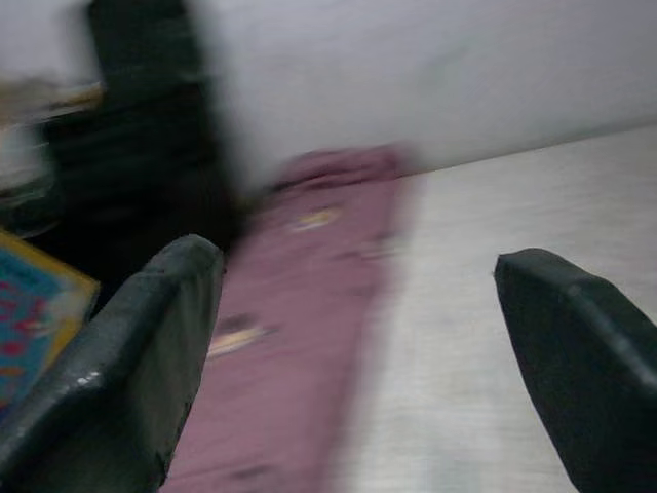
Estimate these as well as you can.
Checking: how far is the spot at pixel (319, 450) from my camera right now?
About 51.2 cm from the camera.
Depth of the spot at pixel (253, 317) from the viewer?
Roughly 81.5 cm.
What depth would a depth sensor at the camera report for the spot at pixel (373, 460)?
Estimated at 51.5 cm.
